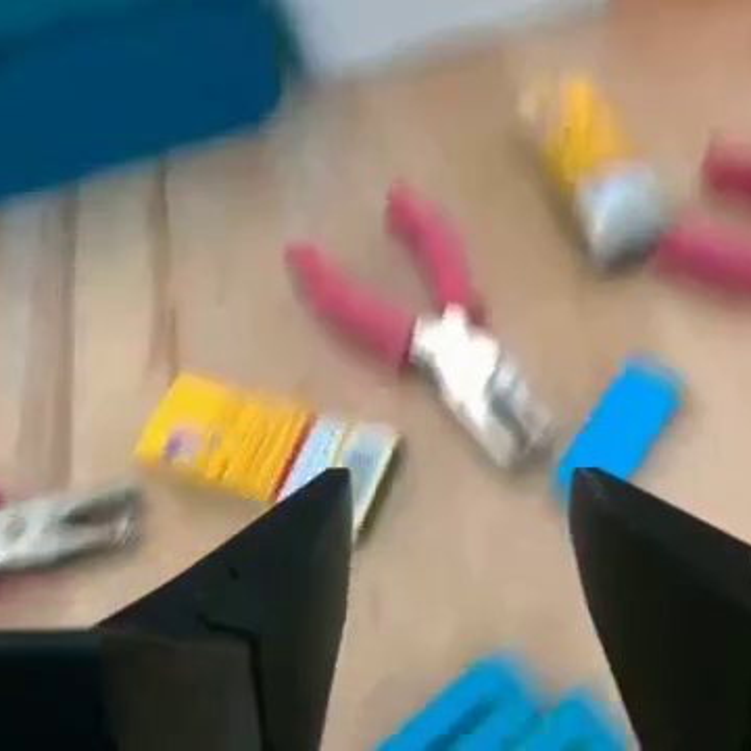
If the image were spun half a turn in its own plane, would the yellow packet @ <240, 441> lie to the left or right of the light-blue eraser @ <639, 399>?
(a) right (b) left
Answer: a
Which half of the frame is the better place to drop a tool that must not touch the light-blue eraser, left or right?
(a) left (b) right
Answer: a
